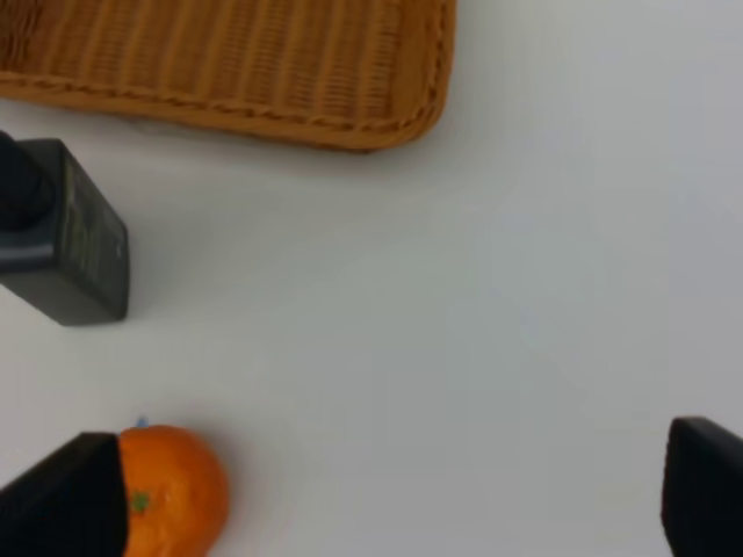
### Does aligning the hand with the orange seen at (175, 493) involve moving right? Return a boolean.
false

### How far ahead of the fingertips is the orange seen at (175, 493), measured along the gripper's pointing direction (inches)?
approx. 6.3 inches

### For the tool to point directly at the orange seen at (175, 493), does it move up or down in the camera picture?
down

